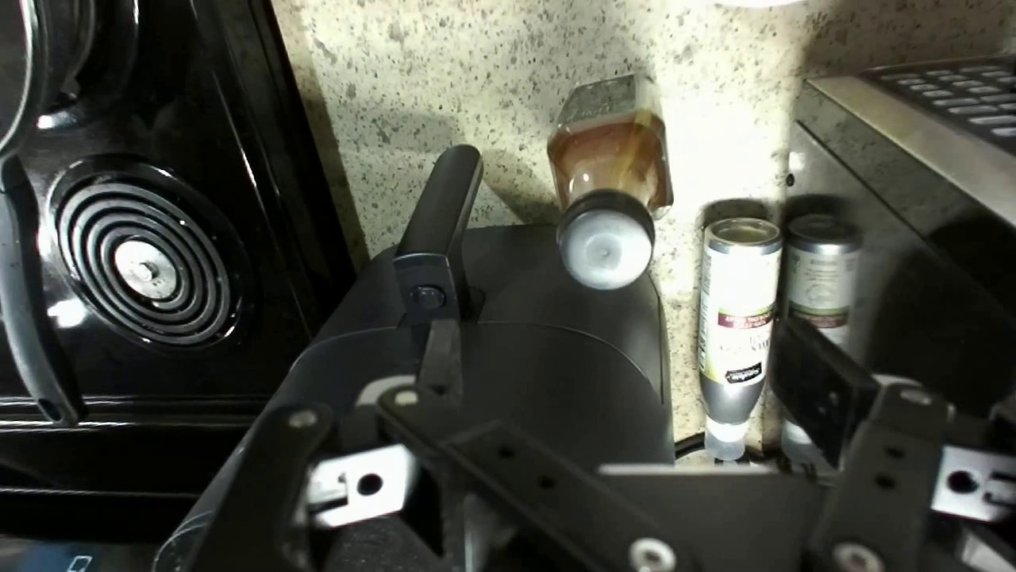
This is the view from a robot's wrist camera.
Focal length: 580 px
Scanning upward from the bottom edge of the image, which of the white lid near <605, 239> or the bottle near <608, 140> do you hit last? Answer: The bottle
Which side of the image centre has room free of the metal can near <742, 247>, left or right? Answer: Left
